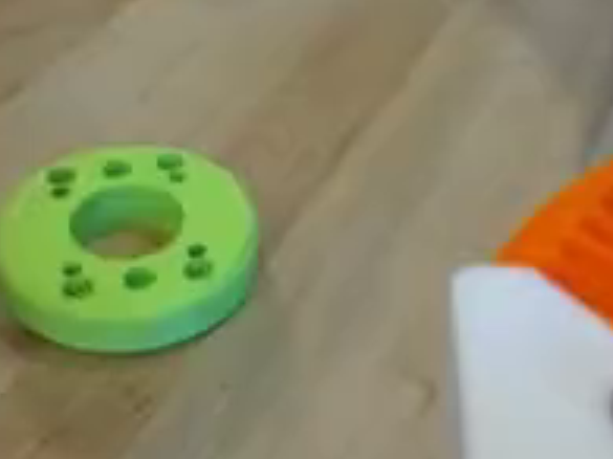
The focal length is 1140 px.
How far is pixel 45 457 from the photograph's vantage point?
0.348 m

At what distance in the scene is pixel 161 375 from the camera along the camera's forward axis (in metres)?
0.373

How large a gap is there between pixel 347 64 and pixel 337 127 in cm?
4.9

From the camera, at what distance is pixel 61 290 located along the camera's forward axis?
0.372 metres

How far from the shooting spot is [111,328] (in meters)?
0.367

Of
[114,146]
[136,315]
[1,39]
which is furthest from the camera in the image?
[1,39]

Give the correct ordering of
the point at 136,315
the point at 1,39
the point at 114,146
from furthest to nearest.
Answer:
the point at 1,39 → the point at 114,146 → the point at 136,315

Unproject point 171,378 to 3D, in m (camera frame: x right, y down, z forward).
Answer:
(-0.042, 0.047, 0.372)

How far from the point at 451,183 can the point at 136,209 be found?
122 millimetres

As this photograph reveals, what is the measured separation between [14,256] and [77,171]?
0.045 metres

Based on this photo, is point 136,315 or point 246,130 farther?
point 246,130

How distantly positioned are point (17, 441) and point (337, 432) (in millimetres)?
95

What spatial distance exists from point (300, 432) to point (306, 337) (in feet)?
0.127

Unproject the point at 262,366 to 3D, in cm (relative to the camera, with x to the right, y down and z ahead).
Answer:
(-1.4, 4.4, 37.6)

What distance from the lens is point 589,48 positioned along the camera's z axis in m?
0.528

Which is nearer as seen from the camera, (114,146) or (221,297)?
(221,297)

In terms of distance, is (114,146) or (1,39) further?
(1,39)

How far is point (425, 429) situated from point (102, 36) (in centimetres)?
25.2

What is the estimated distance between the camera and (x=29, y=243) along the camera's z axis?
387 millimetres

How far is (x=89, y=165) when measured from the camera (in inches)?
16.47

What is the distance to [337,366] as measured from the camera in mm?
377

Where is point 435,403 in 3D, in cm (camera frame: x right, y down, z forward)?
(4.1, 5.5, 36.6)

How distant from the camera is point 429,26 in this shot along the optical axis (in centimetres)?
53.6
